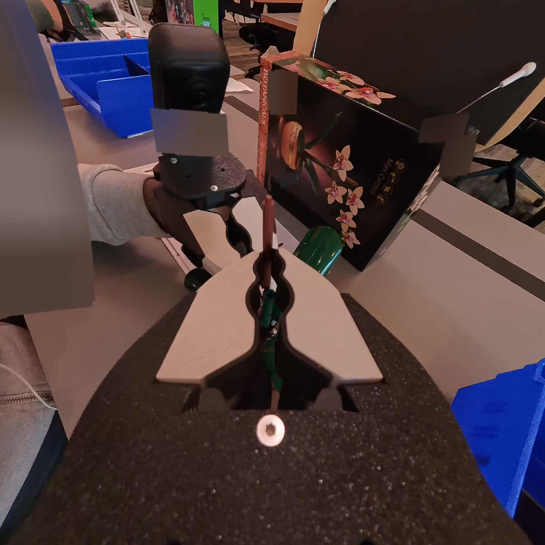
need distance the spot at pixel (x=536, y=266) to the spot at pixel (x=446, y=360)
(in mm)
292
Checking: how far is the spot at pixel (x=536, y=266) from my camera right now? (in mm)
396
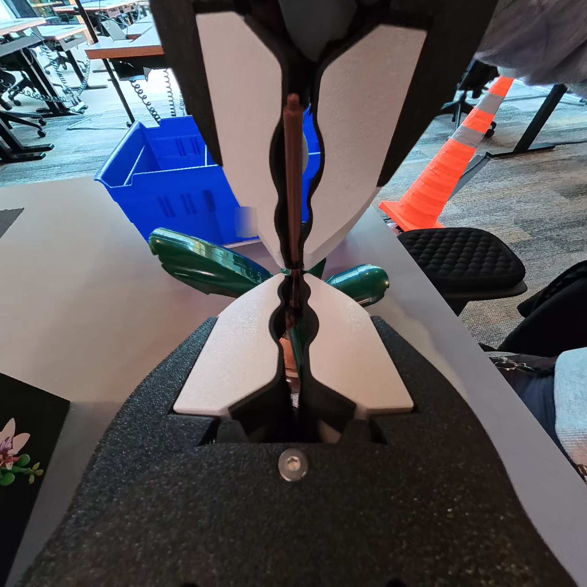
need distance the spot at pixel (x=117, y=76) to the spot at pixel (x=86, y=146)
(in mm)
1582
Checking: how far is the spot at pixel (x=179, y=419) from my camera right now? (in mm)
62
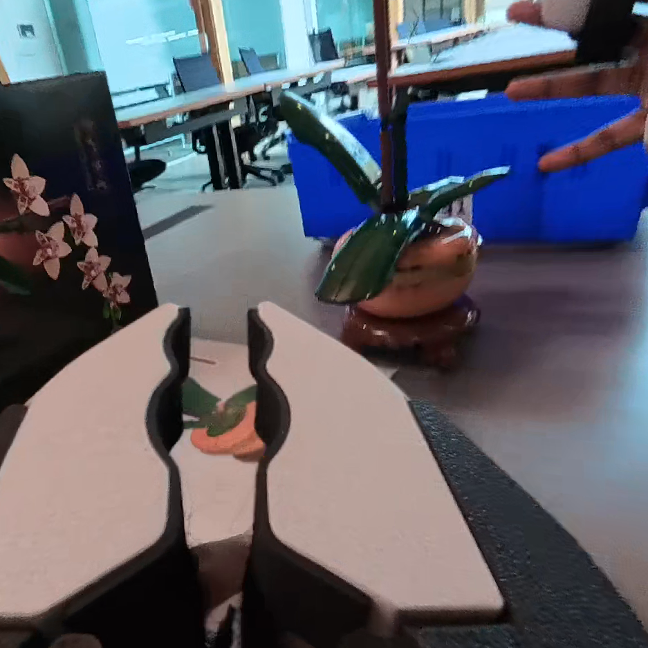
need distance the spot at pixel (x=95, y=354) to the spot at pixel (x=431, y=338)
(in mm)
248
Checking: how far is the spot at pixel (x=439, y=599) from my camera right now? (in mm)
67
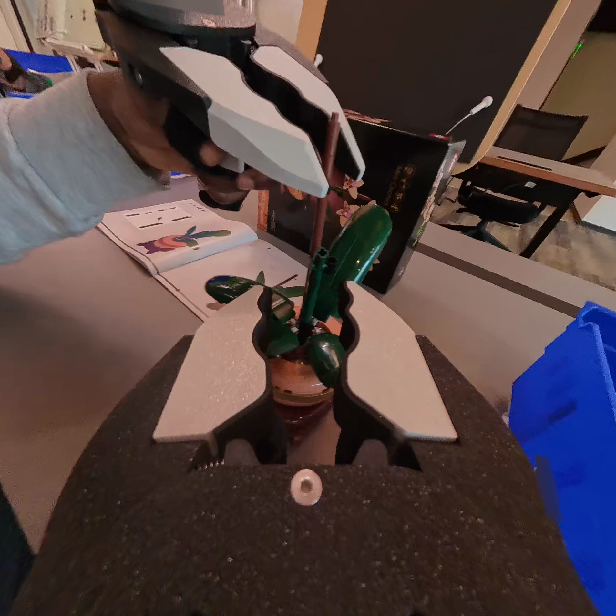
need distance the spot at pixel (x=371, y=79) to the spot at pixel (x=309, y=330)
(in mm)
402
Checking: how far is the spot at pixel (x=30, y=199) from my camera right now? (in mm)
189
